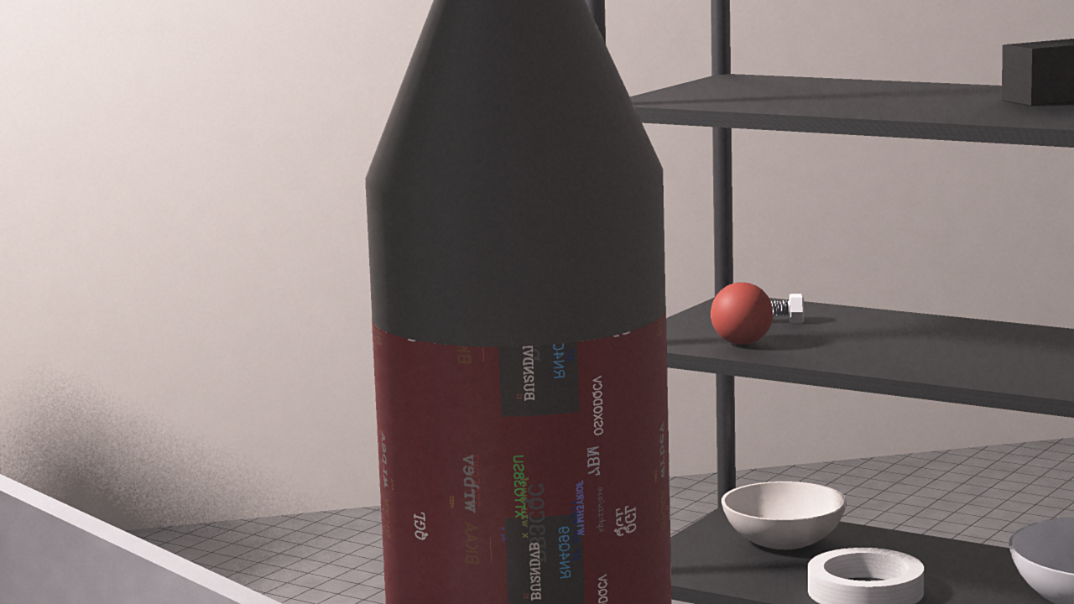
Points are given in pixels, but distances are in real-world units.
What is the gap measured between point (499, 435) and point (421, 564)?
4.3 centimetres

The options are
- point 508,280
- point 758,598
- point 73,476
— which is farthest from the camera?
point 73,476

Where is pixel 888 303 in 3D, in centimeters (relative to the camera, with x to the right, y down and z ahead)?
(62.0, 0.2, 390.9)

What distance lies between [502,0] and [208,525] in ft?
10.644

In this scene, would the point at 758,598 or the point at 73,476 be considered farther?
the point at 73,476

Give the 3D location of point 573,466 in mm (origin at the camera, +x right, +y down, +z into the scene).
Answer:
(9, 41, 544)

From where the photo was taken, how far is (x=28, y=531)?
2.218 feet

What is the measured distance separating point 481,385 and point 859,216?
337.8cm

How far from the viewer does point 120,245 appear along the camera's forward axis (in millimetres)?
3590

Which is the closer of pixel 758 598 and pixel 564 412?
pixel 564 412

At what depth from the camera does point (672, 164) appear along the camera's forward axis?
3.767m

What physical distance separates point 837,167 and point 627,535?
332.9 centimetres

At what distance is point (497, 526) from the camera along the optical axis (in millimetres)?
546

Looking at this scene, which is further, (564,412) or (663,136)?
(663,136)

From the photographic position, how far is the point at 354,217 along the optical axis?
144.31 inches

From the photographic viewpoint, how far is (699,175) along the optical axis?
3.782m

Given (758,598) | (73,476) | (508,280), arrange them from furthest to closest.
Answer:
(73,476) → (758,598) → (508,280)

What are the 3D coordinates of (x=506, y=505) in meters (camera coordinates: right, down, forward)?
(-0.008, 0.050, 0.544)

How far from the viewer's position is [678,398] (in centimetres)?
385.9

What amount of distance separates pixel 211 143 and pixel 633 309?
3102 millimetres

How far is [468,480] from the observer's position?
545mm

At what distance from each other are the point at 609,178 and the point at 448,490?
0.087 meters

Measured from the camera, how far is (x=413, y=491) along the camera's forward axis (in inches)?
21.87
